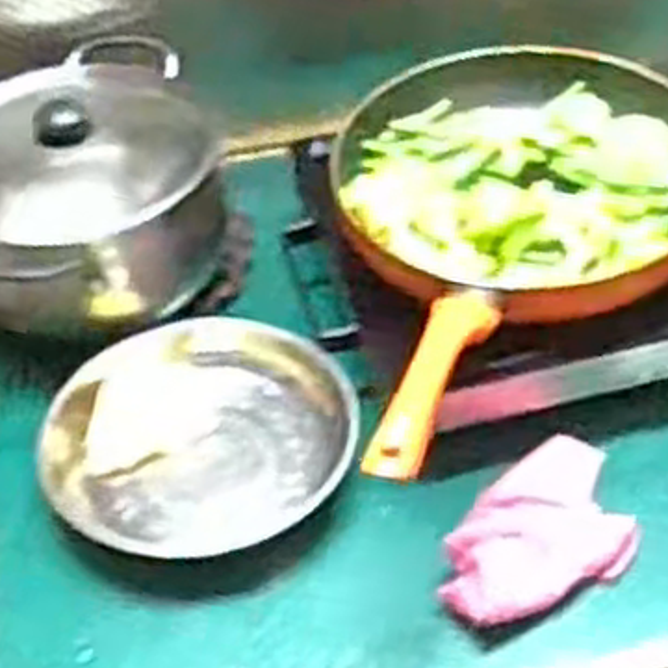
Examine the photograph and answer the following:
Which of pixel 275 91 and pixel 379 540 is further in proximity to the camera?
pixel 275 91

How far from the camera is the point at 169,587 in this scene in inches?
34.17

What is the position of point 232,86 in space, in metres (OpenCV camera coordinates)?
(-0.089, -0.220, 1.176)

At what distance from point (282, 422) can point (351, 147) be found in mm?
228

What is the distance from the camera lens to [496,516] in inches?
32.83

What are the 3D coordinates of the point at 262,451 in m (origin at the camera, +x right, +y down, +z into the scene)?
(-0.050, 0.083, 0.929)

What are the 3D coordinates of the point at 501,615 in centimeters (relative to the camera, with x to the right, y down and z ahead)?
(10.4, 17.4, 80.2)

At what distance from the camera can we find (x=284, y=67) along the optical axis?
1.190 meters

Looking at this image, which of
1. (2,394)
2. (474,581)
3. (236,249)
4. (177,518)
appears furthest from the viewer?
(236,249)

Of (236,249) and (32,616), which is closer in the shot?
(32,616)

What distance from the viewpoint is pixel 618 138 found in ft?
3.387

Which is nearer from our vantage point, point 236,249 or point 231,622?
point 231,622

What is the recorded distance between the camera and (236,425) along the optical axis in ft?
3.107

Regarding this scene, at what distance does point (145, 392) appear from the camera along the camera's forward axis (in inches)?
37.28

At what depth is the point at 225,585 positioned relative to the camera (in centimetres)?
86.5

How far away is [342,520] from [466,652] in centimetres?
12.5

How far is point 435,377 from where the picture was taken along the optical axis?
76.9 cm

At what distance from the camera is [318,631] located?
2.708ft

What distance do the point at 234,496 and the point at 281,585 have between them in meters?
0.079

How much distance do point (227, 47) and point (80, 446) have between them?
41.7 cm

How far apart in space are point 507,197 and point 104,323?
1.037ft

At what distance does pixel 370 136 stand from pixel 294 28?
192 millimetres

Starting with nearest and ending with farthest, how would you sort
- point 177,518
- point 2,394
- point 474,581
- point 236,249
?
point 474,581 → point 177,518 → point 2,394 → point 236,249
